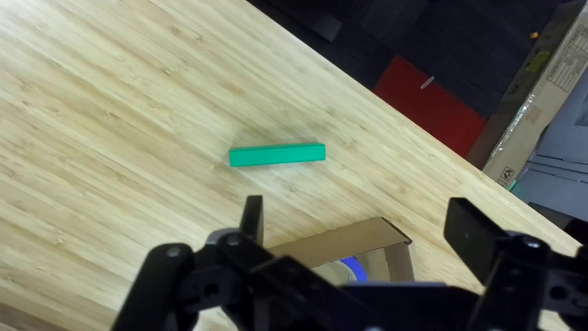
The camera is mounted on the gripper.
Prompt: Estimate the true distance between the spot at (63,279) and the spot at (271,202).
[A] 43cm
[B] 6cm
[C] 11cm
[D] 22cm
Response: [D]

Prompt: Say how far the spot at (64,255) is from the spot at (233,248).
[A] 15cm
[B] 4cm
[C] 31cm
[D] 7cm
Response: [C]

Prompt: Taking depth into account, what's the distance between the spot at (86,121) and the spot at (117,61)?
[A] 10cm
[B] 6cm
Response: [B]

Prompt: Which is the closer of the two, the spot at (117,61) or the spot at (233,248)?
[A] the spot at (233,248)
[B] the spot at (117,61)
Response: [A]

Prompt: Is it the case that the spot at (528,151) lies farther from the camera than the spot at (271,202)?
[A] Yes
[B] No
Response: [A]

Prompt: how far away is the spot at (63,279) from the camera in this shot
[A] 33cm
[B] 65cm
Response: [A]

